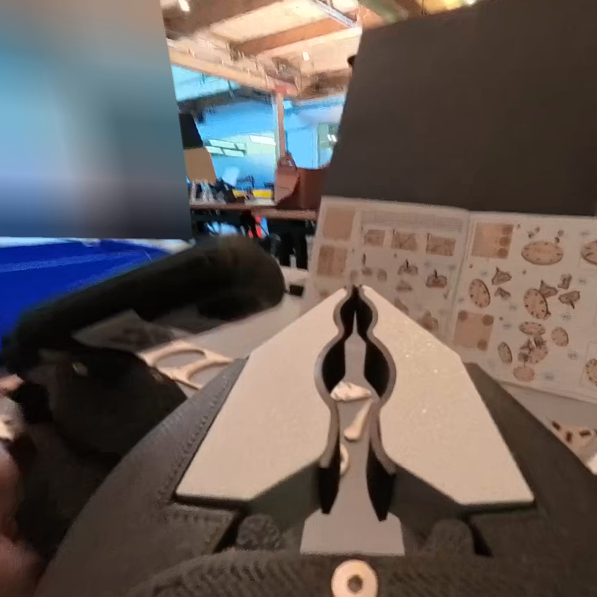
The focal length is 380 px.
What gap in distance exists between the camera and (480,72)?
1.421ft

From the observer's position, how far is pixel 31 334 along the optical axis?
0.17 meters

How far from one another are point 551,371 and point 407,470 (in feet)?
1.12

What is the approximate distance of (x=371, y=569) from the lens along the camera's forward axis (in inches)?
1.90

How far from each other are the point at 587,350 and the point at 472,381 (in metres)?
0.32

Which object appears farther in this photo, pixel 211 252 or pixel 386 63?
pixel 386 63

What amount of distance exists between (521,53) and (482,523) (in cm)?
51.7

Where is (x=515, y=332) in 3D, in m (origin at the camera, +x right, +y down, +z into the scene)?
(0.217, 0.034, 0.346)

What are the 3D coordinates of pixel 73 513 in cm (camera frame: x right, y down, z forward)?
(-6.7, 6.6, 12.5)

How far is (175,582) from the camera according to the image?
5.1 cm

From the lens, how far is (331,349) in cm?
9.9

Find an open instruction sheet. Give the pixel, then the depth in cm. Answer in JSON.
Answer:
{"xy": [517, 296], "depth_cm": 34.9}

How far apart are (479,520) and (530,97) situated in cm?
47.8

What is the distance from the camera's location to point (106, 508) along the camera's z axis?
0.07 metres

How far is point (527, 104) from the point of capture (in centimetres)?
39.2

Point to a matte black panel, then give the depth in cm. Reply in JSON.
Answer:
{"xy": [567, 90], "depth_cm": 37.0}

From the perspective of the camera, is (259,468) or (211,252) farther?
(211,252)

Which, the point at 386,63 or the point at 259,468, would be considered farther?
the point at 386,63

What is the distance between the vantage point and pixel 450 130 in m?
0.44
